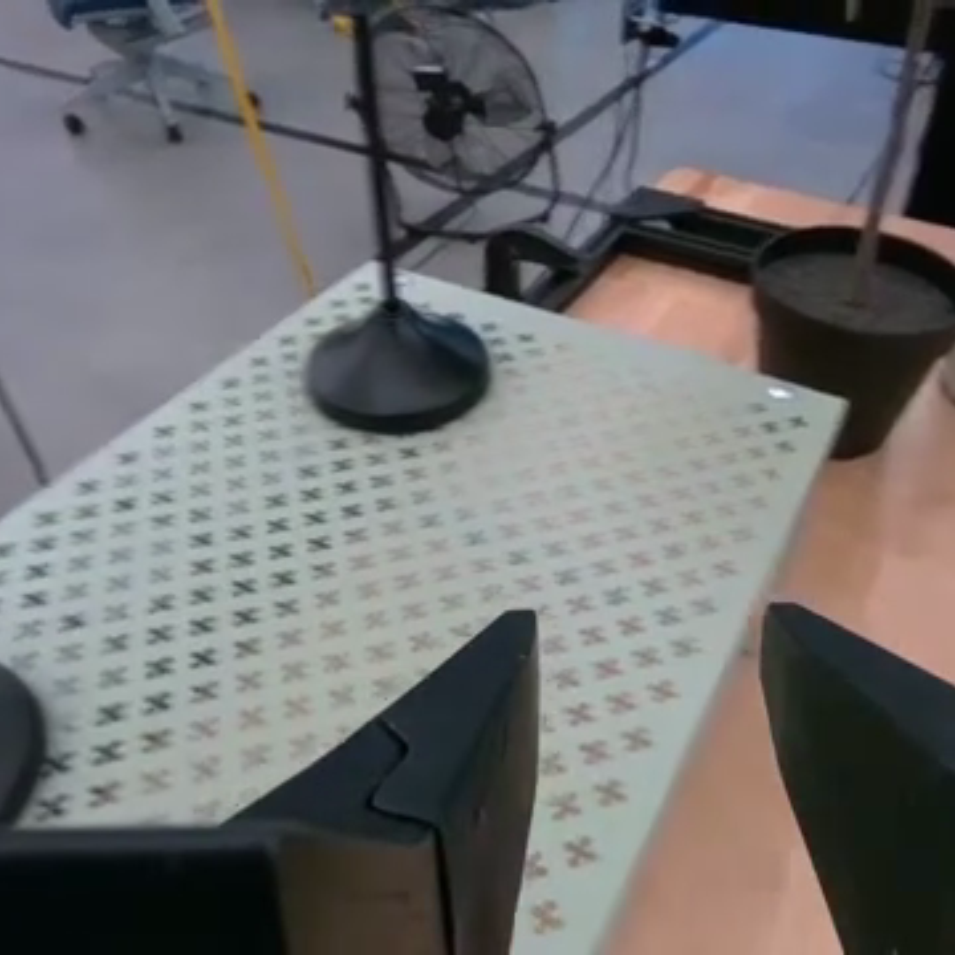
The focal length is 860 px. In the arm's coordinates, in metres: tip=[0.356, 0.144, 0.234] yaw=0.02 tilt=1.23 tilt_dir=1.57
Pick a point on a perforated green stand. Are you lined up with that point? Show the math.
Perforated green stand: at (478, 531)
Where the gripper would land if lowered vertically: below the picture
Error right in the picture ~ -0.033 m
Error up in the picture ~ 0.121 m
Picture right, in the arm's axes = (cos(yaw), sin(yaw)) = (cos(0.02), sin(0.02)) = (1.000, 0.020)
Picture up, in the arm's axes = (-sin(yaw), cos(yaw)) = (-0.020, 1.000)
Move = error right * picture right + error up * picture up = -0.033 * (1.000, 0.020) + 0.121 * (-0.020, 1.000) = (-0.035, 0.120) m
Goal = tip + move = (0.356, 0.144) + (-0.035, 0.120) = (0.321, 0.264) m
Distance to move = sqrt((-0.035)**2 + 0.120**2) = 0.125 m
Lined up (within 0.02 m)? 0.125 >= 0.02, so no
